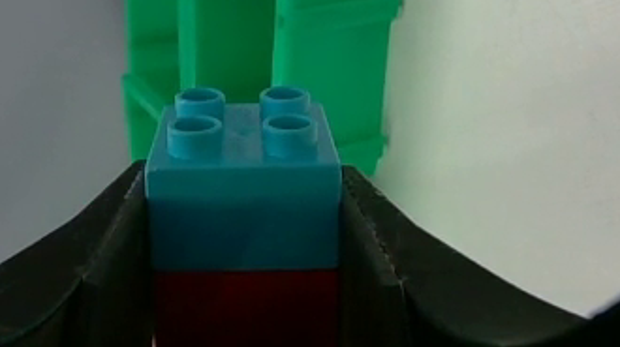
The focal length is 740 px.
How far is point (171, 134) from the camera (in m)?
0.125
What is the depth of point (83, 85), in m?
0.790
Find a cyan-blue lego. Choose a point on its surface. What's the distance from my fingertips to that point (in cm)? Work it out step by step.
Where the fingertips would meet: pixel (245, 181), depth ≈ 14.9 cm
Cyan-blue lego: pixel (245, 182), depth ≈ 11.7 cm
Forward = object depth − fingertip depth = 11.7 − 14.9 = -3.2 cm
Right of the fingertips ≈ 0.0 cm
Down from the fingertips ≈ -0.4 cm
Distance = √(forward² + right² + down²) = √((-3.2)² + 0.0² + (-0.4)²) = 3.2 cm
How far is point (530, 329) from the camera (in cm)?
6.7
